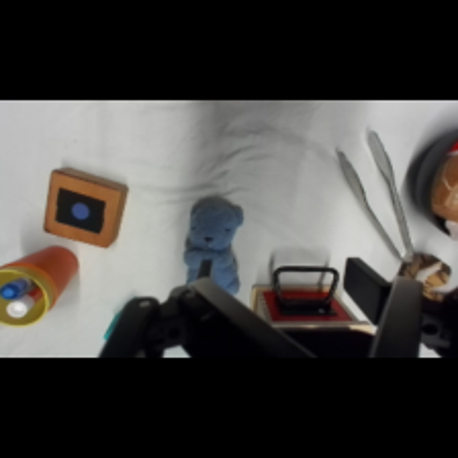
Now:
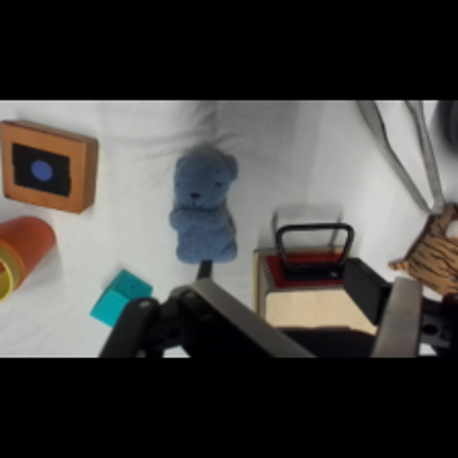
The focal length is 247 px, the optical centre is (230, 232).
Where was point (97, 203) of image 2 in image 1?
[119, 239]
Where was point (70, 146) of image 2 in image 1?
[108, 193]
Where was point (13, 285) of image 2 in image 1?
[47, 307]
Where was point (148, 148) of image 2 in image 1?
[169, 195]
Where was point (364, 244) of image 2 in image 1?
hidden
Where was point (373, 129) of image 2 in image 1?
[354, 192]
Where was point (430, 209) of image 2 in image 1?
[402, 258]
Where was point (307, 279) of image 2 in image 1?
[299, 314]
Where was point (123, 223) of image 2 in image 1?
[140, 256]
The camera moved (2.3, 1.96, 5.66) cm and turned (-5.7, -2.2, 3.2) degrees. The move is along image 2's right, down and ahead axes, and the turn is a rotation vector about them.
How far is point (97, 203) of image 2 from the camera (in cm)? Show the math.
In image 1: (119, 239)
Lens distortion: small
Corrected for the turn = (119, 239) rotated by (5.7, 2.2, -3.2) degrees = (130, 220)
Disparity in x = 130 - 97 = 33 px
Pixels from centre = 130 - 230 = -100 px
Depth = (focal length × move right - pixels from centre × move ahead) / disparity = (247 × 2.3 - (-100) × 5.66) / 33 = (568.1 - (-566)) / 33 = 1134.1 / 33 = 34.4 cm
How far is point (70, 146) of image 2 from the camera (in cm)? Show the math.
In image 1: (108, 193)
Lens distortion: small
Corrected for the turn = (108, 193) rotated by (5.7, 2.2, -3.2) degrees = (115, 175)
Disparity in x = 115 - 70 = 45 px
Pixels from centre = 115 - 230 = -115 px
Depth = (focal length × move right - pixels from centre × move ahead) / disparity = (247 × 2.3 - (-115) × 5.66) / 45 = (568.1 - (-650.9)) / 45 = 1219 / 45 = 27.1 cm
